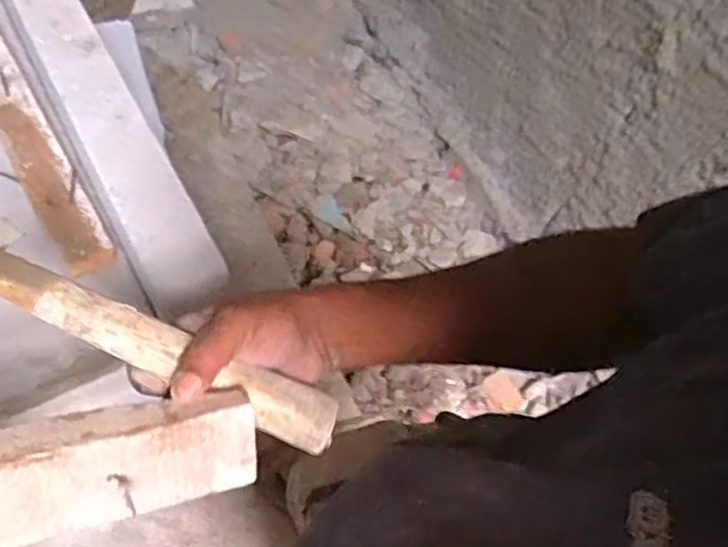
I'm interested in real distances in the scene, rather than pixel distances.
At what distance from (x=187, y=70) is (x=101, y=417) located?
4.935ft

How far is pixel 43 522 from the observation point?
34.9 cm

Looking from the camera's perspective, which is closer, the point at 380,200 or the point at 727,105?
the point at 727,105

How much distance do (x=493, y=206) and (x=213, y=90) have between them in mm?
722

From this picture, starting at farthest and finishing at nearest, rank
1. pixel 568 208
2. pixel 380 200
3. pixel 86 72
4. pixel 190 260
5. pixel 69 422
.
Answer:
1. pixel 380 200
2. pixel 568 208
3. pixel 86 72
4. pixel 190 260
5. pixel 69 422

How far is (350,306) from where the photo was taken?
0.45 m

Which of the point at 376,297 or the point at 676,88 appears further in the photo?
the point at 676,88

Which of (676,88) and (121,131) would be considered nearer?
(121,131)

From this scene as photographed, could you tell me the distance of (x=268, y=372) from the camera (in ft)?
1.41

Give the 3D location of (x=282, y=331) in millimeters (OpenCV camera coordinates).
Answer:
(-51, 35, 425)

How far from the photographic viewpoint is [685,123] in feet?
3.92

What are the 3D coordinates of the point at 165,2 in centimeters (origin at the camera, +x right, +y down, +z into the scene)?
(-49.5, -66.9, 171.0)

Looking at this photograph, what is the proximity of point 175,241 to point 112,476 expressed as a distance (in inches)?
12.97

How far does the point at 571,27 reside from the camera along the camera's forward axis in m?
1.33

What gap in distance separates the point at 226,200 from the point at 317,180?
0.737 feet

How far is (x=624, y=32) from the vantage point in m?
1.23

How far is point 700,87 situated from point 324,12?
39.16 inches

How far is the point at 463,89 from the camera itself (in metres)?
1.65

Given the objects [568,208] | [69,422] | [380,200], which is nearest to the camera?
[69,422]

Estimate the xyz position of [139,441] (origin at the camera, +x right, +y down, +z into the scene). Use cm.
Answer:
(-12.0, 8.9, 36.1)

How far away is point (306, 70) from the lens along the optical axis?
1.77 m

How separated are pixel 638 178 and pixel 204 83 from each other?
1.00m

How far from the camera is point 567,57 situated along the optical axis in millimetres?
1368
